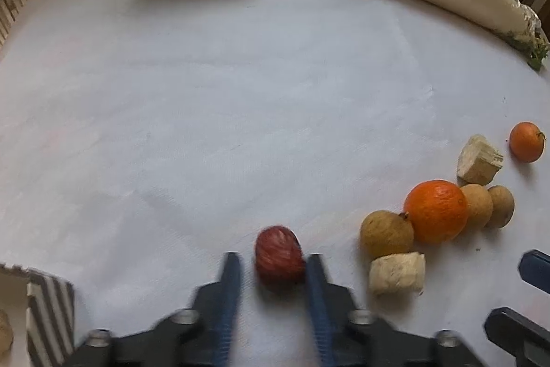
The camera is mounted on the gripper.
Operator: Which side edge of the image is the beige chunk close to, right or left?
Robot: right
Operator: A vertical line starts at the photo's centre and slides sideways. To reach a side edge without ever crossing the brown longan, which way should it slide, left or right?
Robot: left
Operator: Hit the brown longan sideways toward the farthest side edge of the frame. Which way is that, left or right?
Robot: left
